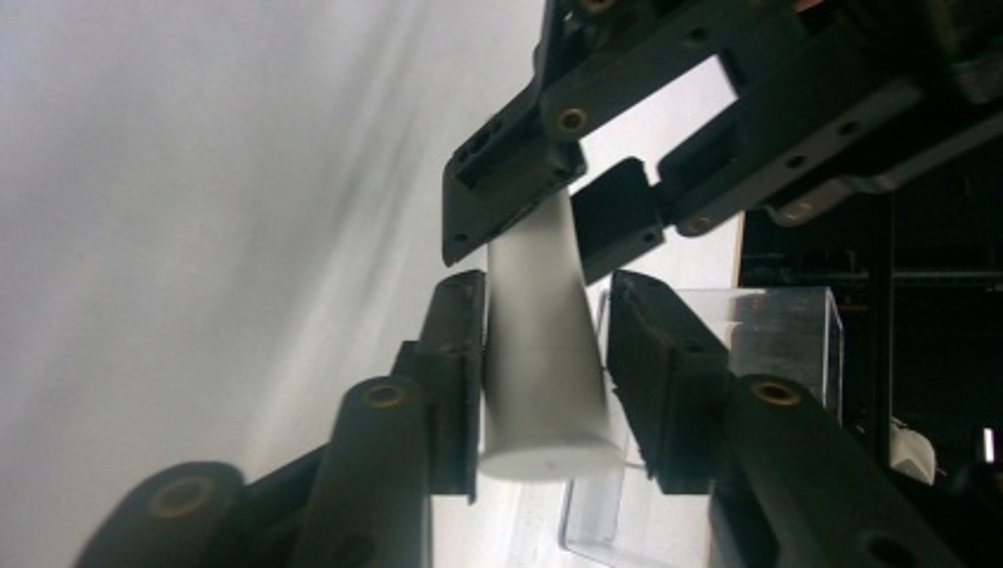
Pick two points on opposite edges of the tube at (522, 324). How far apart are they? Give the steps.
Actual span ≈ 4.4 cm
Edge pixels: (503, 233), (555, 479)
Span in pixels = √((555 - 503)² + (479 - 233)²) = 251 px
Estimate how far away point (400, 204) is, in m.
0.16
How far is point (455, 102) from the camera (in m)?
0.18
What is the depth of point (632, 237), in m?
0.12
